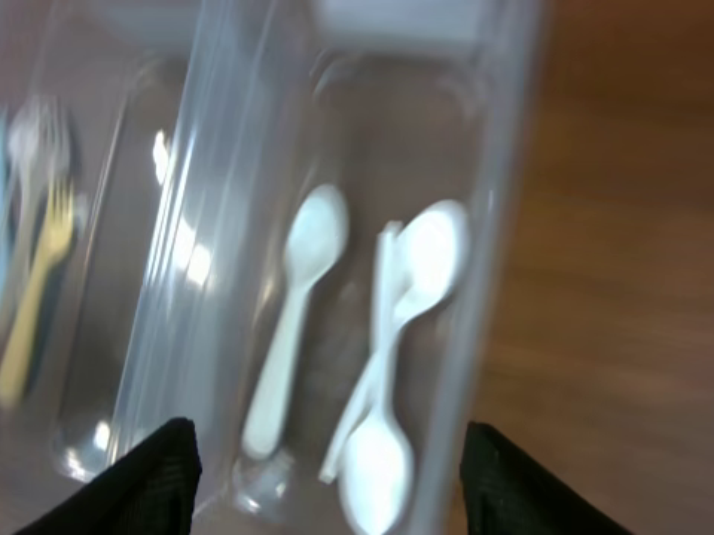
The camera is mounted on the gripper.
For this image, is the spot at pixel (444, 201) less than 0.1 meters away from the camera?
no

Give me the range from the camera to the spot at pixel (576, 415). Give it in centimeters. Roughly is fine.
about 26 centimeters

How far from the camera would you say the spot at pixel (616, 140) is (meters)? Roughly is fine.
about 0.27 meters

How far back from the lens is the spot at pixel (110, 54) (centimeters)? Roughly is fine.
about 33 centimeters

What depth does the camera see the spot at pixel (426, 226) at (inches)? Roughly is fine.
about 11 inches

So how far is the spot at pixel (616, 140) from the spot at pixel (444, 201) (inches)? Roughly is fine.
about 4 inches

